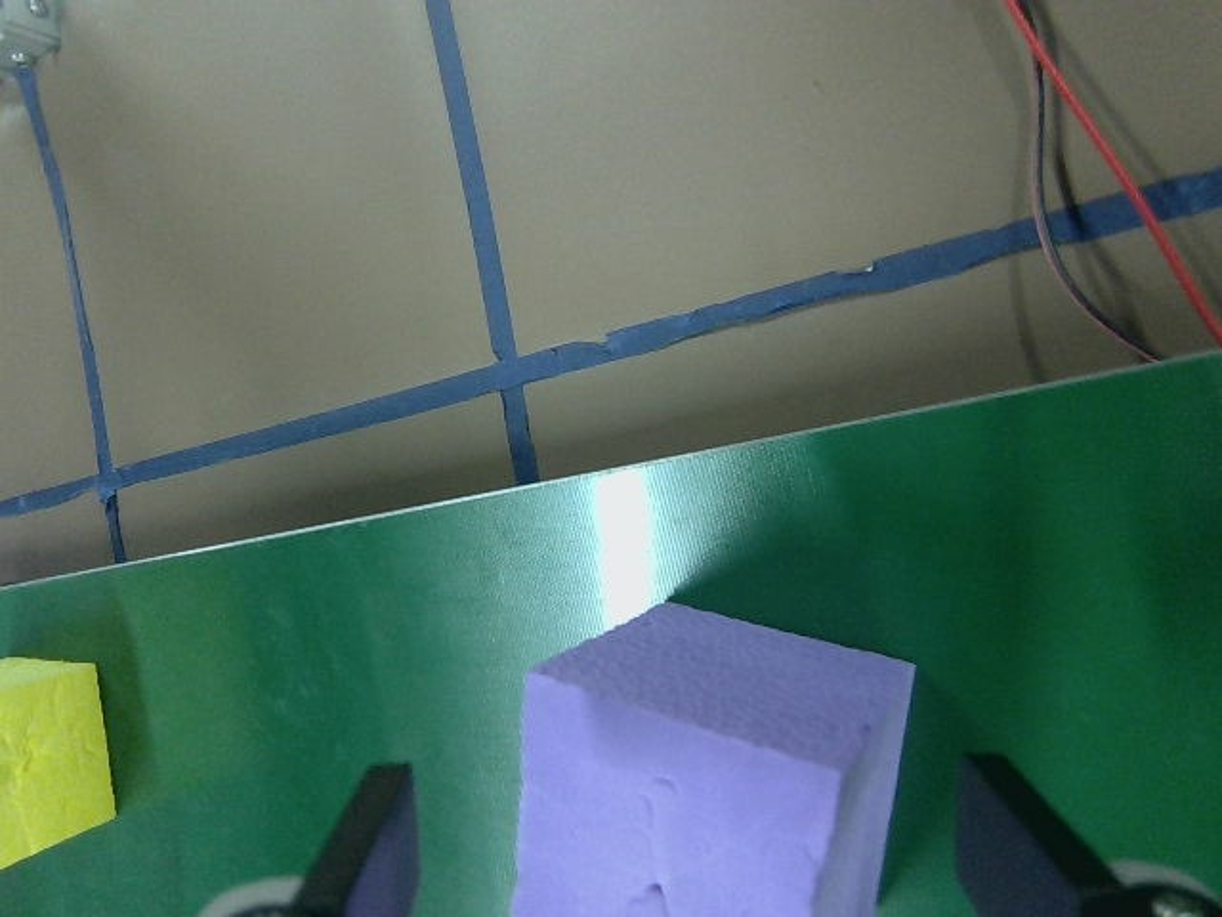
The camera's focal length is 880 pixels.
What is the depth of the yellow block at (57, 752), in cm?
29.8
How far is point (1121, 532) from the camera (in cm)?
17.1
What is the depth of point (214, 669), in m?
0.292
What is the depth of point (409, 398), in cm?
34.9
